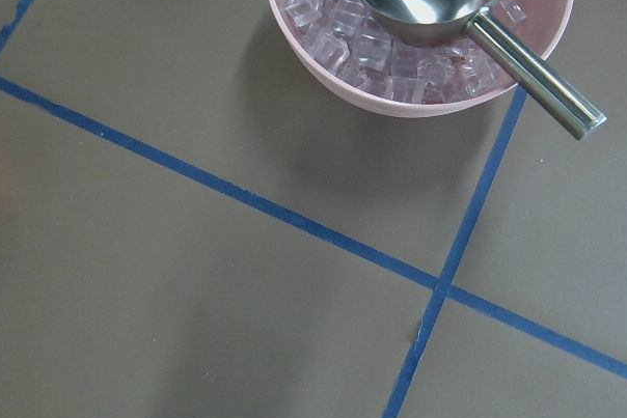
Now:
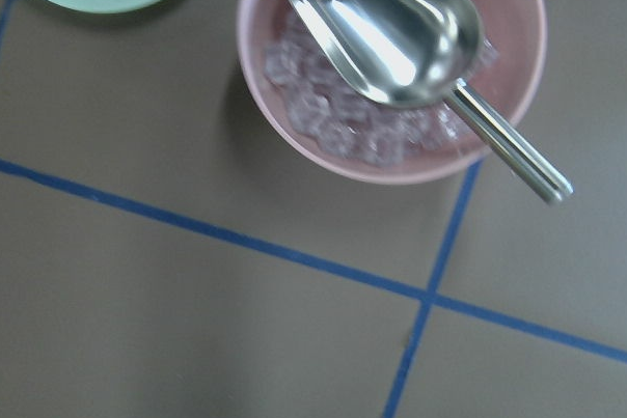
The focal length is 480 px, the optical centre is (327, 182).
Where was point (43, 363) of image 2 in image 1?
[50, 332]
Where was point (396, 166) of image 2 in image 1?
moved
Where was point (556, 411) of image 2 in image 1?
out of view
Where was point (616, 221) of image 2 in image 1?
out of view
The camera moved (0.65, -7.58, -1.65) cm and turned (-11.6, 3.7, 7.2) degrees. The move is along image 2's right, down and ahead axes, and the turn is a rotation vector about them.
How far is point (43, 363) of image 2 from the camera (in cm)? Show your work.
In image 1: (50, 332)
Lens distortion: small
With the camera's turn undone = (50, 332) rotated by (11.6, -3.7, -7.2) degrees = (37, 269)
Shift in y = 269 - 363 = -94 px
Pixels from centre = 269 - 182 = 87 px
Depth = (focal length * move down - pixels from centre * move ahead) / shift = (480 * (-7.58) - 87 * (-1.65)) / (-94) = (-3638.4 - (-143.55)) / (-94) = -3494.85 / (-94) = 37.2 cm
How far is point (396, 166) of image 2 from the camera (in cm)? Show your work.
In image 1: it moved, so can't triangulate
Depth by eye: about 33.0 cm
